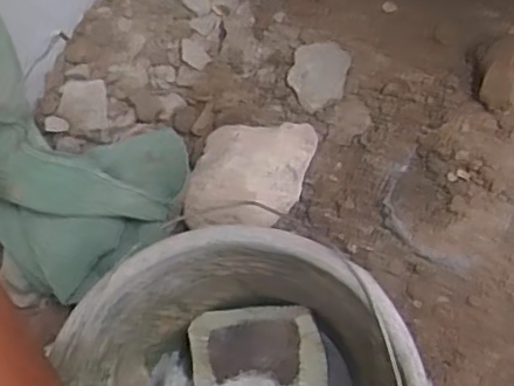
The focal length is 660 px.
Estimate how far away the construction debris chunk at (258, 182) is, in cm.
59.1
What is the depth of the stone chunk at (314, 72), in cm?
64.2
